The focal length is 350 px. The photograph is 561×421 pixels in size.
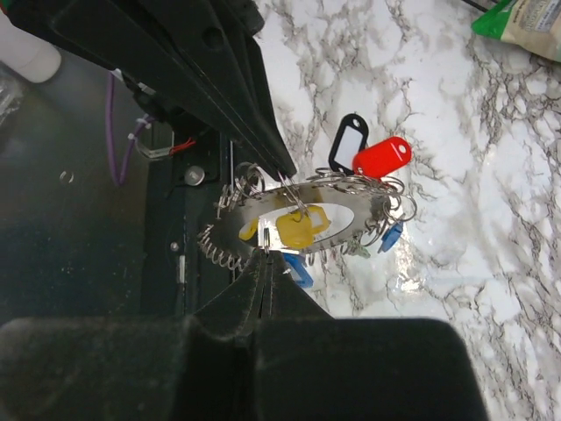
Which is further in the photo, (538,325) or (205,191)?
(205,191)

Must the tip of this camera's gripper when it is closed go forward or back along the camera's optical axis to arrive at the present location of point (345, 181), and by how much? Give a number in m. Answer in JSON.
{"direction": "forward", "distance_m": 0.055}

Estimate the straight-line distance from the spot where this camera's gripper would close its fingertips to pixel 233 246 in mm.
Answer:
105

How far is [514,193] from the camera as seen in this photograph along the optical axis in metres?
0.38

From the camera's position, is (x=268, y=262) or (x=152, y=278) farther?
(x=152, y=278)

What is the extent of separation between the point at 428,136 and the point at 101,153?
0.48m

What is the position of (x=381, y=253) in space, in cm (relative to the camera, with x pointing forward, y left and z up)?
(39.6, -11.4, -4.8)

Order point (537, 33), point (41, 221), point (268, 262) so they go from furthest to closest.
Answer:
point (41, 221) → point (537, 33) → point (268, 262)

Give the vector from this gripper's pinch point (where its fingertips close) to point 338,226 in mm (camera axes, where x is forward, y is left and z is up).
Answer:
(110, -48, 9)

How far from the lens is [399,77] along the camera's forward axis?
460 mm

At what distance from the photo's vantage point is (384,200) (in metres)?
0.23

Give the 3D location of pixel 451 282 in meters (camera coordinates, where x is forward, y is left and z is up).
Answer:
(0.369, -0.182, -0.076)

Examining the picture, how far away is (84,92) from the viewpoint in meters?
0.59

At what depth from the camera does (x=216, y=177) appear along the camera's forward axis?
47.3cm

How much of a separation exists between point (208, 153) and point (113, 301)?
236mm

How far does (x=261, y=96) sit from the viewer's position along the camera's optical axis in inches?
7.49

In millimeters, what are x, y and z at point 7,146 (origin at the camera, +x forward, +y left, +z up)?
(596, 482, 116)

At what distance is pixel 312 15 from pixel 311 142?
0.731 ft

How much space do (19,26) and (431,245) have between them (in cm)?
38.5

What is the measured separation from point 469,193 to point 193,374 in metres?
0.42

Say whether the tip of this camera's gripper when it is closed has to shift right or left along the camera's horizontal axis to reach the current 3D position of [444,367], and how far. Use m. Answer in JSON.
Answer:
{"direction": "right", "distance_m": 0.021}

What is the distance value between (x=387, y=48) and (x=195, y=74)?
41.8cm

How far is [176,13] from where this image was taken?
12.4cm

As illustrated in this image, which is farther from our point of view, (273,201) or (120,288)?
(120,288)

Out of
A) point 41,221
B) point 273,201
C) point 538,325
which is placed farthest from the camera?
point 41,221

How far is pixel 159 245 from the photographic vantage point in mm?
465

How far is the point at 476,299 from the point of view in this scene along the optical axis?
0.36m
